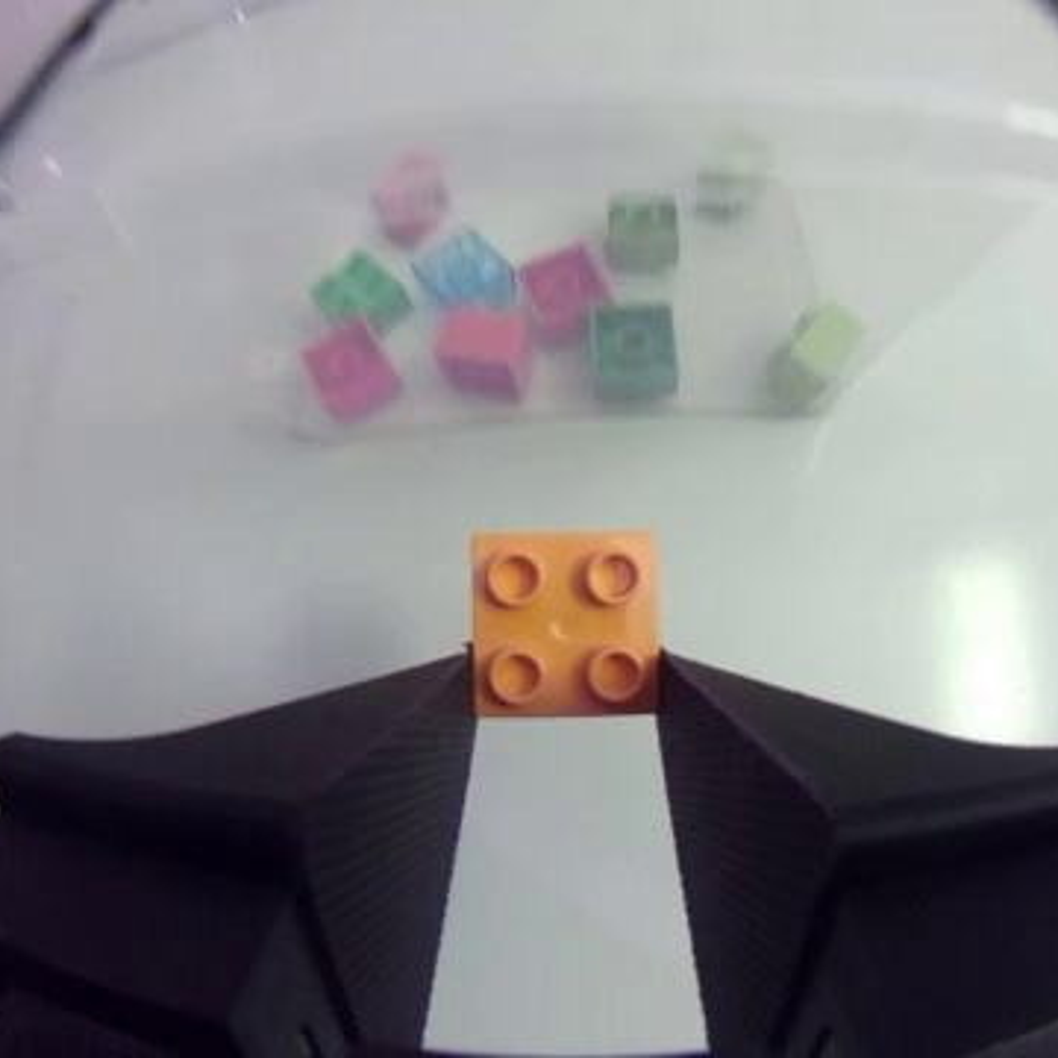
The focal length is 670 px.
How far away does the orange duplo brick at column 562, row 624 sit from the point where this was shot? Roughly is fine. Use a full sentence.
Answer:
The estimated depth of the orange duplo brick at column 562, row 624 from the camera is 4 in.
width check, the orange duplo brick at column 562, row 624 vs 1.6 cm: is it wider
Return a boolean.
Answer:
true
